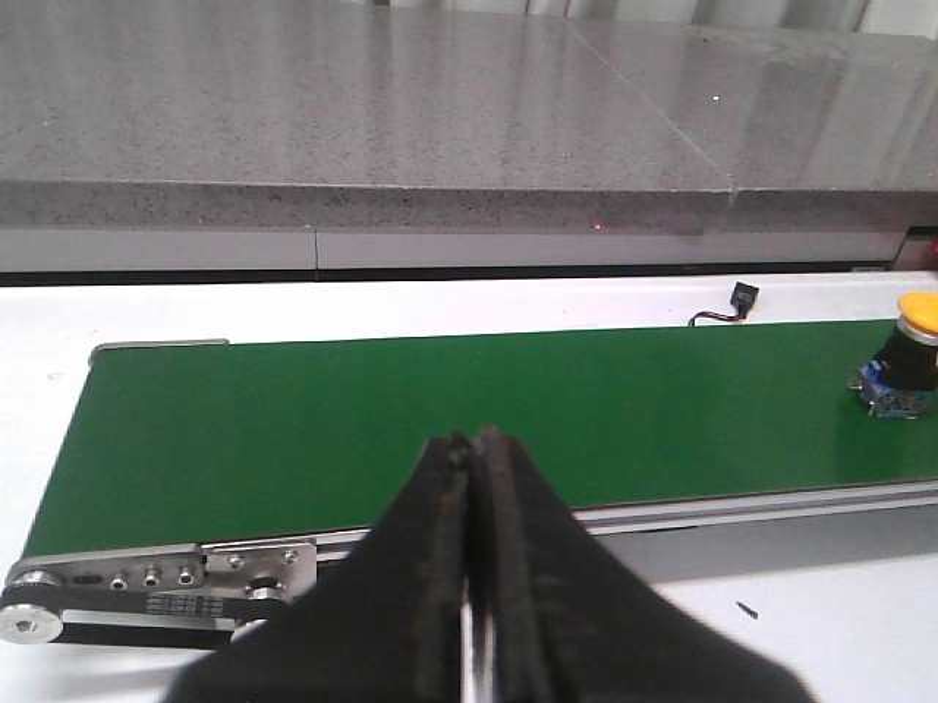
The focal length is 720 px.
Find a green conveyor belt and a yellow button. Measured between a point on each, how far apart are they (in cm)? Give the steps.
Green conveyor belt: pixel (242, 440), depth ≈ 38.7 cm
Yellow button: pixel (916, 314), depth ≈ 43.5 cm
Difference in the image plane ≈ 39.6 cm
Depth difference = 43.5 - 38.7 = 4.8 cm
Total distance = √(difference in the image plane² + depth difference²) = √(39.6² + 4.8²) = 39.9 cm
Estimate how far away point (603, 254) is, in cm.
67.9
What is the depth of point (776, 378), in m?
0.468
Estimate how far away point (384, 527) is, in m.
0.087
